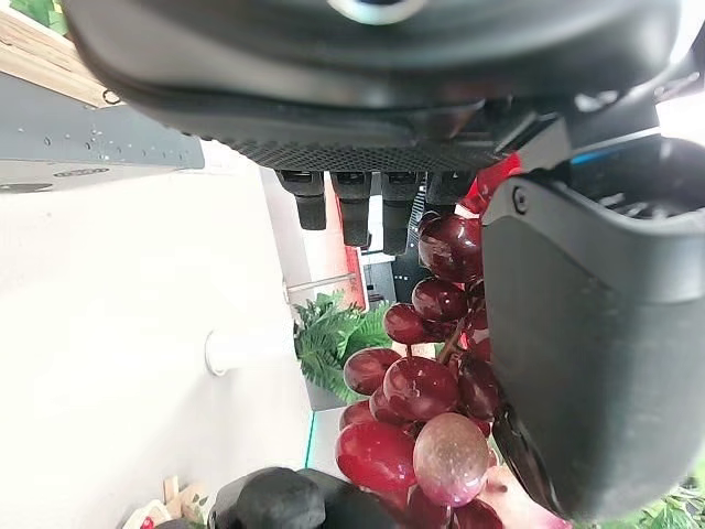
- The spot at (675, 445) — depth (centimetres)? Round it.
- The spot at (675, 445) lies at roughly 6cm from the camera.
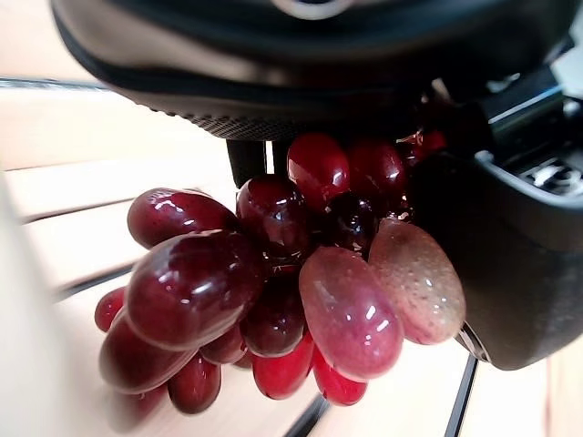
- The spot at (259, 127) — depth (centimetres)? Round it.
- The spot at (259, 127) lies at roughly 7cm from the camera.
